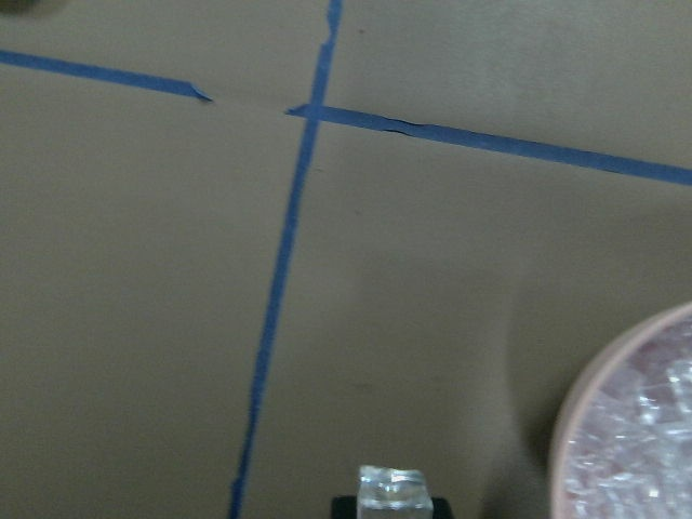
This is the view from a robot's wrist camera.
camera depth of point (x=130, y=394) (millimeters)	356
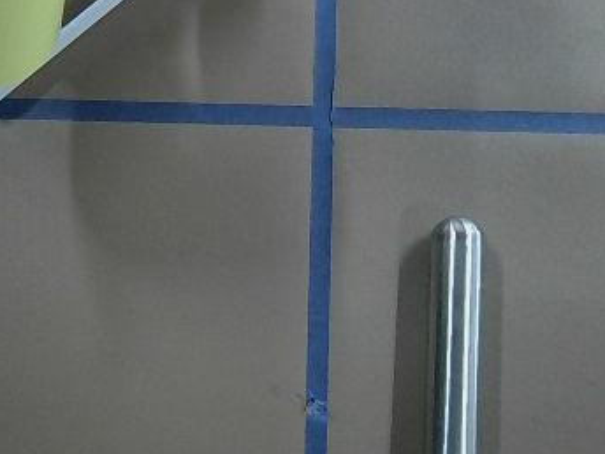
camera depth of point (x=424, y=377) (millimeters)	370
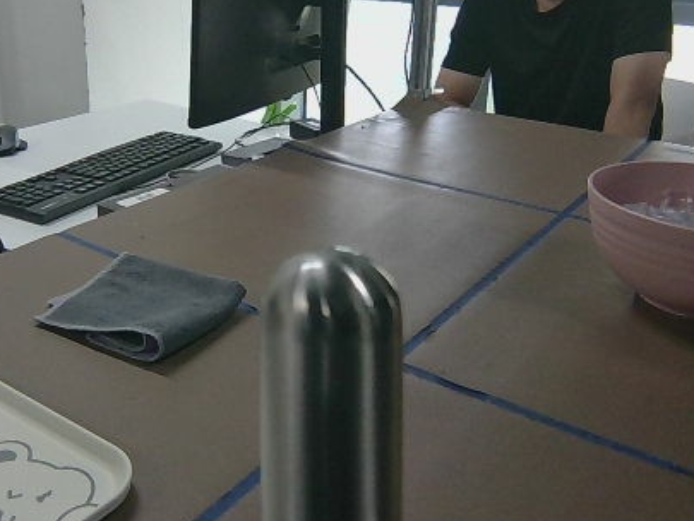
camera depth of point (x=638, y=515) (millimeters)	478
